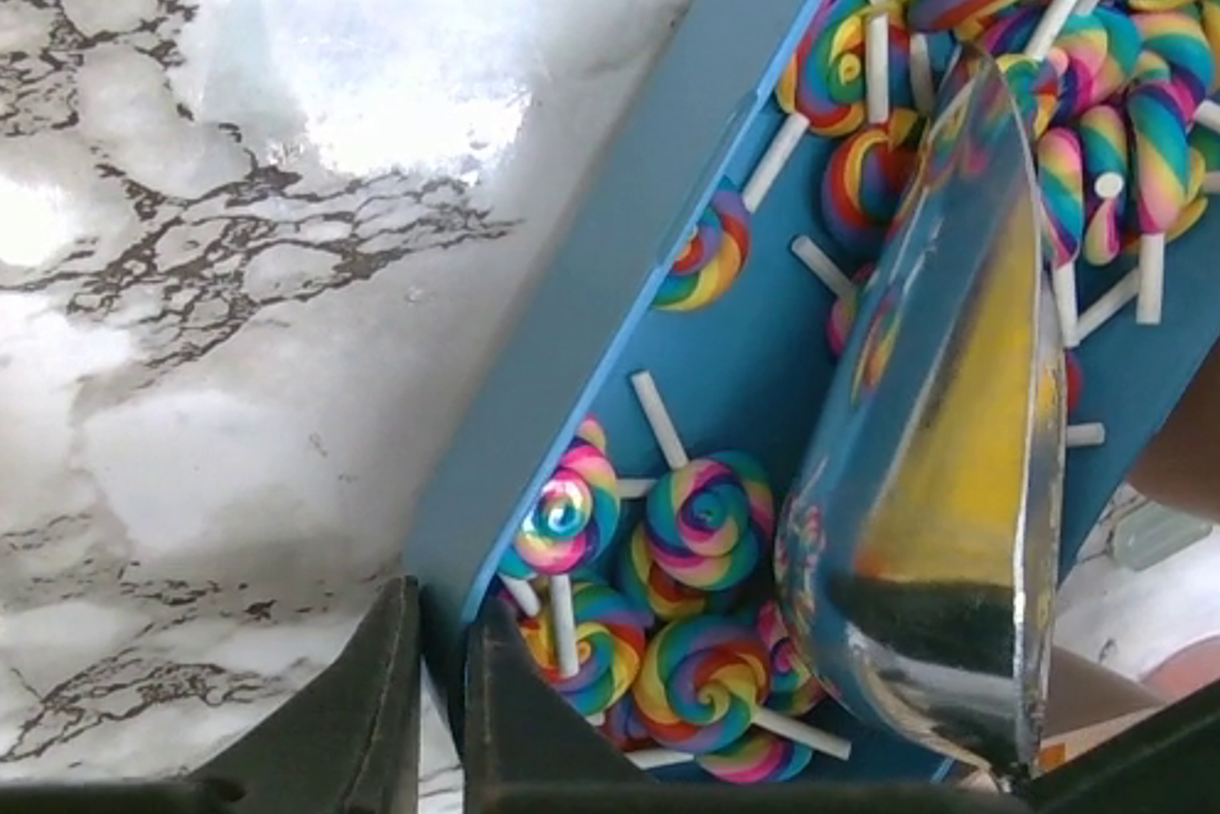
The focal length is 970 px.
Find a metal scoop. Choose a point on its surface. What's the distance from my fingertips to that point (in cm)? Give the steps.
Where the fingertips would meet: at (462, 620), depth: about 14.9 cm
Metal scoop: at (921, 525), depth: about 12.6 cm
Forward = object depth - fingertip depth = 12.6 - 14.9 = -2.3 cm
Right of the fingertips: about 6.1 cm
Down from the fingertips: about -1.5 cm
Straight-line distance = sqrt(forward^2 + right^2 + down^2) = sqrt((-2.3)^2 + 6.1^2 + (-1.5)^2) = 6.7 cm
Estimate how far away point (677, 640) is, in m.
0.17
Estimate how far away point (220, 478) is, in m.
0.16
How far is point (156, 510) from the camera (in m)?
0.16
